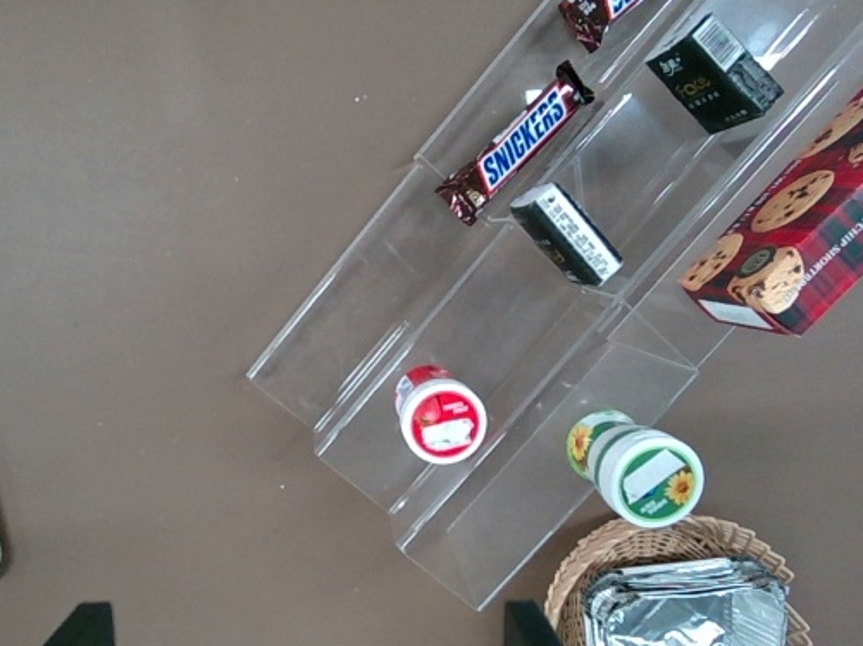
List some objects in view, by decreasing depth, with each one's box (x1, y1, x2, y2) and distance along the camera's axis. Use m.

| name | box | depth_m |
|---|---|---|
| chocolate bar | [436, 62, 594, 226] | 0.509 |
| chocolate bar | [512, 183, 622, 286] | 0.424 |
| white and red container | [394, 365, 487, 465] | 0.400 |
| white and green container | [567, 410, 705, 527] | 0.378 |

